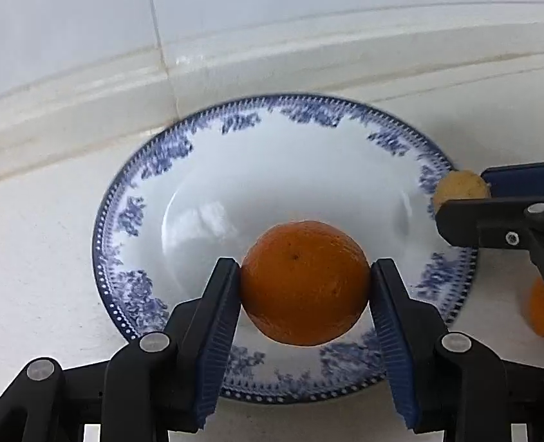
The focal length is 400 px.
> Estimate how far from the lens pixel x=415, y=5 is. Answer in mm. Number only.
297
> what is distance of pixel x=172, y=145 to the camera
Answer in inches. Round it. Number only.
10
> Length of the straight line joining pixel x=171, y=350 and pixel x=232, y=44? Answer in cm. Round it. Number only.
26
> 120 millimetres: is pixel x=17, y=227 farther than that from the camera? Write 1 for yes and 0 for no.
1
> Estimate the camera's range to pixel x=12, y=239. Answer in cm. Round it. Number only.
23
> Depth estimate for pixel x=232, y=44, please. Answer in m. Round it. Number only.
0.28
